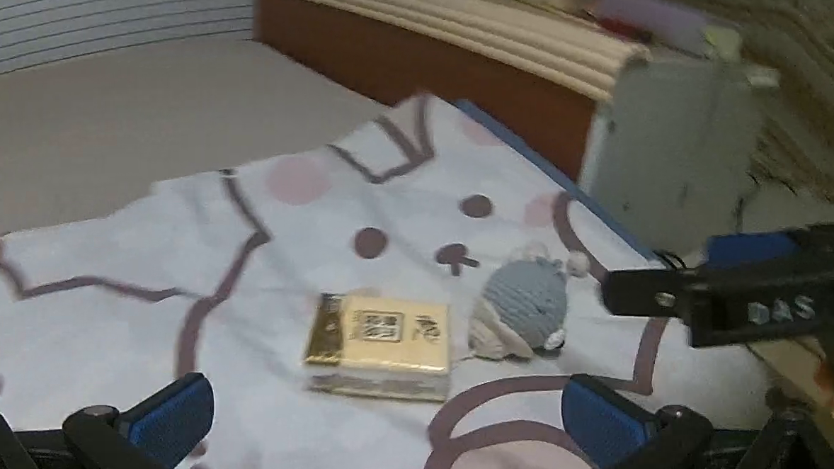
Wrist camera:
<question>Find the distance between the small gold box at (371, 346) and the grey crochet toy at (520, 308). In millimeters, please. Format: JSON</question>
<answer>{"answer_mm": 81}</answer>
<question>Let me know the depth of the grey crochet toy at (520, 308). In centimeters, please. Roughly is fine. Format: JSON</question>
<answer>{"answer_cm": 27}</answer>
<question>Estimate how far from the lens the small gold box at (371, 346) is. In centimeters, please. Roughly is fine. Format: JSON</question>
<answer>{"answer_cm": 26}</answer>
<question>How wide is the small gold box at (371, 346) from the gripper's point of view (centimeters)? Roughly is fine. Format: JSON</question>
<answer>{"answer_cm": 7}</answer>
